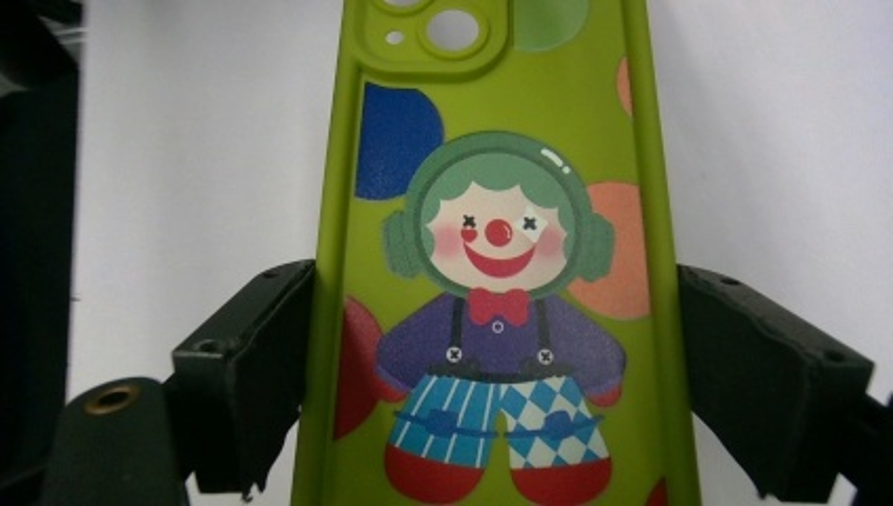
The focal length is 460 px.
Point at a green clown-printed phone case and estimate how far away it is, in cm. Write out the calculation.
Location: (498, 374)
Opposite edges: (319, 253), (670, 253)
Apparent size = 670 − 319 = 351 px
True size ≈ 6.5 cm
Distance = focal length × true size / apparent size = 460 × 6.5 / 351 = 8.5 cm
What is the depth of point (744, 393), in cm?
6.8
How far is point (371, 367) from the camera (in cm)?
8.2
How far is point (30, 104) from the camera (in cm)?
28.7
